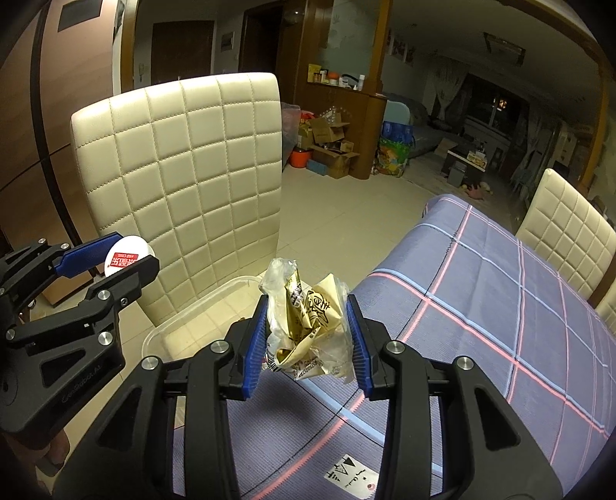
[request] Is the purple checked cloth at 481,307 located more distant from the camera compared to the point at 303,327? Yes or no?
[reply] Yes
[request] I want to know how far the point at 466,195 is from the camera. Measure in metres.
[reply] 2.536
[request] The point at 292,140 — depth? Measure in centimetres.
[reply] 208.9
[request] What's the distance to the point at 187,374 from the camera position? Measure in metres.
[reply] 0.066
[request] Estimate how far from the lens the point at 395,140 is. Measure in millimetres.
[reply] 2251
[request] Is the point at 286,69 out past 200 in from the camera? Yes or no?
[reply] No
